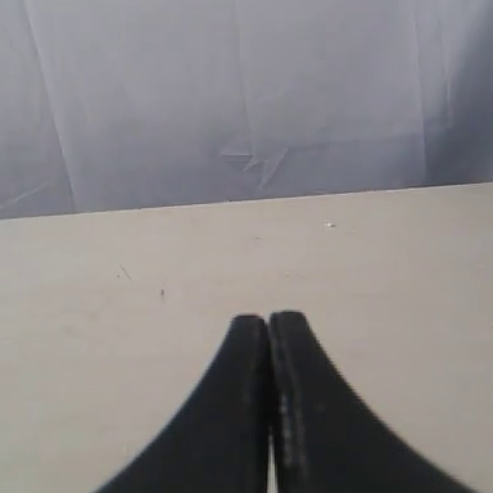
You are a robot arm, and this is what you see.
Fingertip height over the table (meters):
0.215
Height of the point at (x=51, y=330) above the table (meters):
0.000
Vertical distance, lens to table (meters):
0.293
